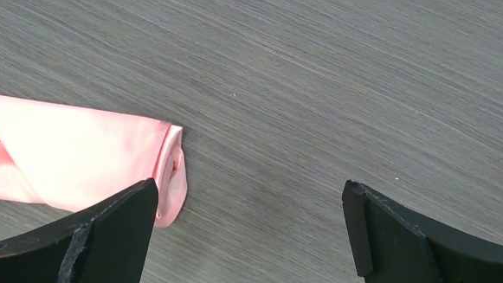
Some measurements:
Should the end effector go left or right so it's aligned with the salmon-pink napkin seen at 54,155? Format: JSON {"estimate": "left"}
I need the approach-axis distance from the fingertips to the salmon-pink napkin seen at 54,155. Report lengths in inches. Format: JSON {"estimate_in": 3.0}
